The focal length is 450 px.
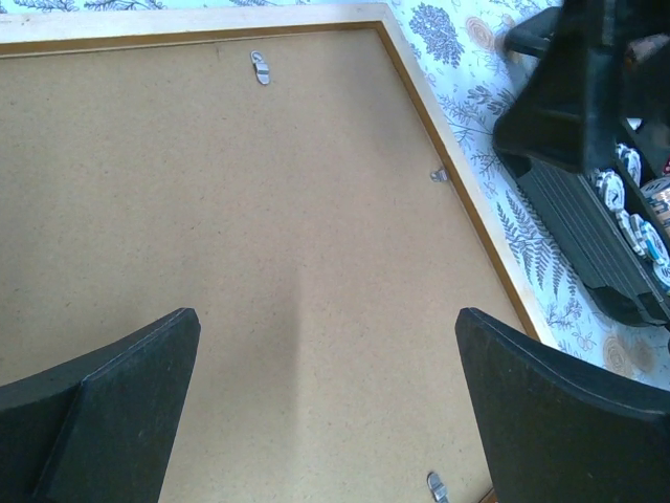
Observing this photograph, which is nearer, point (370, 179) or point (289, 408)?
point (289, 408)

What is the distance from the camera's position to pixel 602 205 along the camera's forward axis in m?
0.332

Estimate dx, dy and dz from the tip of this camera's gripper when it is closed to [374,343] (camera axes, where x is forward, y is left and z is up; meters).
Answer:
(0.113, -0.025, -0.033)

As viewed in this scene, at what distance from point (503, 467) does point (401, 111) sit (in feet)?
0.891

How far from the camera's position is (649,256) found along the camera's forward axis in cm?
34.5

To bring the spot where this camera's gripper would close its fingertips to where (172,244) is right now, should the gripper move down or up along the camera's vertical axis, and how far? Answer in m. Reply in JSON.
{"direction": "up", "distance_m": 0.024}

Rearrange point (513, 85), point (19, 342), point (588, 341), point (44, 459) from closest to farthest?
point (44, 459) < point (19, 342) < point (588, 341) < point (513, 85)

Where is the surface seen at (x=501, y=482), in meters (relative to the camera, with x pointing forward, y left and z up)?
(0.111, -0.042, -0.058)

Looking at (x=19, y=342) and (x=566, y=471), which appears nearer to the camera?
(x=566, y=471)

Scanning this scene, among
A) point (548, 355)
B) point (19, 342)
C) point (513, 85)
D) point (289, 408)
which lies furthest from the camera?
point (513, 85)

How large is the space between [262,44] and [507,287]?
23.5 centimetres

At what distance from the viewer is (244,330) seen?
0.227 m

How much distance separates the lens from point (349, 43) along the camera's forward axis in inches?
12.85

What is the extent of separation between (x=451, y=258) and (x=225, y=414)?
7.11 inches

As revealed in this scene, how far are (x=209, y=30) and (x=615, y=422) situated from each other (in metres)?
0.278

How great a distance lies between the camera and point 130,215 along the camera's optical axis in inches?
8.51

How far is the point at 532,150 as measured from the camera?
23.3cm

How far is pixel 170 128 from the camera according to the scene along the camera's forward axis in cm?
23.9

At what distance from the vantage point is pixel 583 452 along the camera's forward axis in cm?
7.5

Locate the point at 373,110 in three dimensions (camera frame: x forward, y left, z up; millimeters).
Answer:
(318, -27, 99)

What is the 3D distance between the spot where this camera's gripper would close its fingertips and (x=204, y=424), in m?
0.100

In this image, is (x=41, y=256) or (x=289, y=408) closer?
(x=41, y=256)

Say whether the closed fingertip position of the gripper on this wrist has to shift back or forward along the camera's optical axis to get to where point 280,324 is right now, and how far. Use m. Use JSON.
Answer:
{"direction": "forward", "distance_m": 0.088}

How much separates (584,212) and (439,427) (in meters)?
0.200

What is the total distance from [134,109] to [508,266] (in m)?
0.258

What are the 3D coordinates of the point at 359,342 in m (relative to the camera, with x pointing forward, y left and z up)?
(0.257, -0.014, -0.052)

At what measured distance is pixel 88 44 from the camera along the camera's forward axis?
22.7cm
